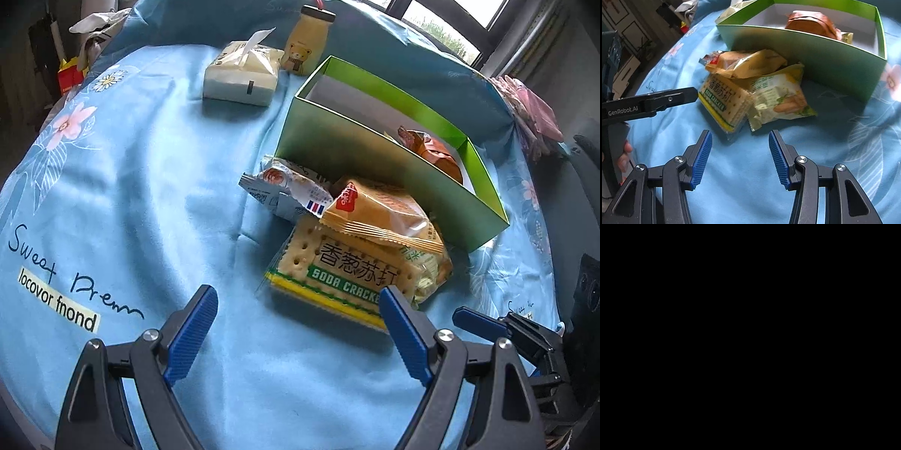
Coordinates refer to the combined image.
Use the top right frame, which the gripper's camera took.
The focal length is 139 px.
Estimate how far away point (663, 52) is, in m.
1.744
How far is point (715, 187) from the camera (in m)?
0.131
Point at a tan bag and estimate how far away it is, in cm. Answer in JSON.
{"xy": [748, 63], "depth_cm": 15.7}
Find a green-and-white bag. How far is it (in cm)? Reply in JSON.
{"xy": [778, 96], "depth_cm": 14.8}
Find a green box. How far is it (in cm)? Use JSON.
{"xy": [828, 60], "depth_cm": 12.8}
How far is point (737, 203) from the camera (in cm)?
11.3
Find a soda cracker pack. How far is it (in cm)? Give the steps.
Pixel: (724, 103)
Opposite edges: (713, 118), (734, 84)
Size in pixels = √((734 − 713)² + (118 − 84)²) = 40 px
True size ≈ 5.2 cm
Distance from the camera = focal length × true size ÷ size in pixels = 139 × 5.2 ÷ 40 = 18.1 cm
